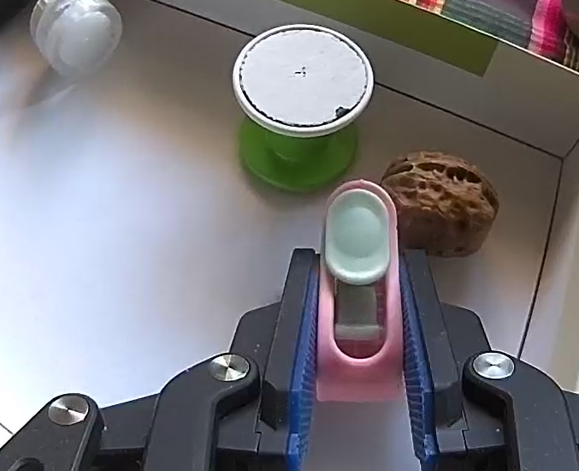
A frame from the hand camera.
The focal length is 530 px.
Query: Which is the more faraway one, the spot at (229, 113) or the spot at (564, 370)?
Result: The spot at (229, 113), it's more distant.
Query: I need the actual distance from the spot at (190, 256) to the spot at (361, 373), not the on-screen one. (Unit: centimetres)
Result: 5.6 cm
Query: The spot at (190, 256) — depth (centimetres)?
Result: Its depth is about 13.7 cm.
